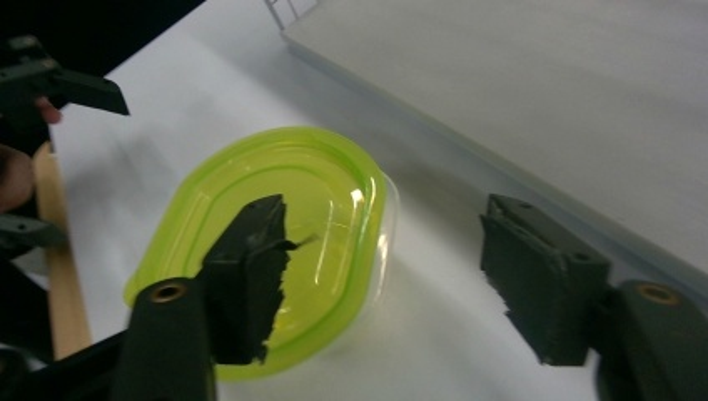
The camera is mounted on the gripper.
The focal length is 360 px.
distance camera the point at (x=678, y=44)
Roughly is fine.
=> 18 centimeters
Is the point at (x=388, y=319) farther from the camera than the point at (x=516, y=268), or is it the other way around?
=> the point at (x=388, y=319)
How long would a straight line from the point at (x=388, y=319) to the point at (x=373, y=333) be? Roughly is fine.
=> 1 centimeter
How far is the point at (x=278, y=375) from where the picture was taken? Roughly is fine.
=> 18 centimeters
